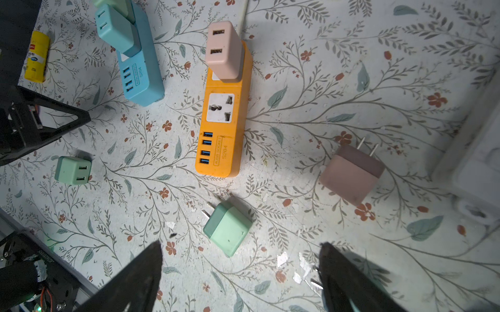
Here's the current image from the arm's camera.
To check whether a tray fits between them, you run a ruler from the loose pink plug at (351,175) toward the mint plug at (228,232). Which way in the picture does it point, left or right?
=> left
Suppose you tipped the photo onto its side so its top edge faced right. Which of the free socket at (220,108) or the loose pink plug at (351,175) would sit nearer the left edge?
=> the loose pink plug
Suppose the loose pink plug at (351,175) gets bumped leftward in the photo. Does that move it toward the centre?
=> yes
